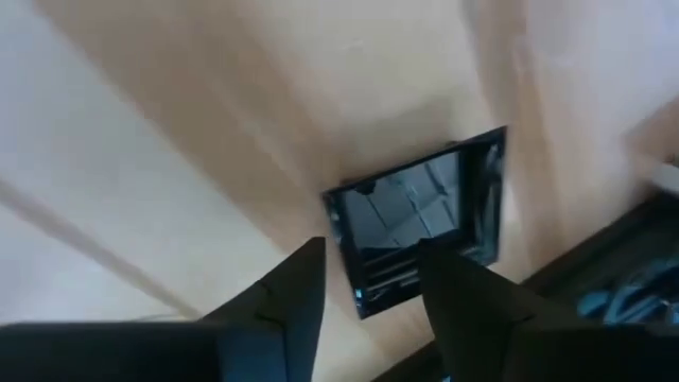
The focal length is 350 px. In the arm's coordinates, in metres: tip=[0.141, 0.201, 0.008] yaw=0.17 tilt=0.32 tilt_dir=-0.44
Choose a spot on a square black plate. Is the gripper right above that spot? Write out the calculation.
Square black plate: at (419, 218)
Where the gripper would land: (354, 216)
Offset right in the picture ≈ 0.026 m
Offset up in the picture ≈ -0.006 m
Picture right, in the arm's axes = (cos(yaw), sin(yaw)) = (cos(0.17), sin(0.17)) = (0.986, 0.169)
Picture up, in the arm's axes = (-sin(yaw), cos(yaw)) = (-0.169, 0.986)
Move = offset right * picture right + offset up * picture up = 0.026 * (0.986, 0.169) + (-0.006) * (-0.169, 0.986) = (0.027, -0.002) m
New position = tip + move = (0.141, 0.201) + (0.027, -0.002) = (0.168, 0.199) m
Distance to move = sqrt(0.027^2 + (-0.002)^2) = 0.027 m
Lined up (within 0.02 m)? 0.027 >= 0.02, so no
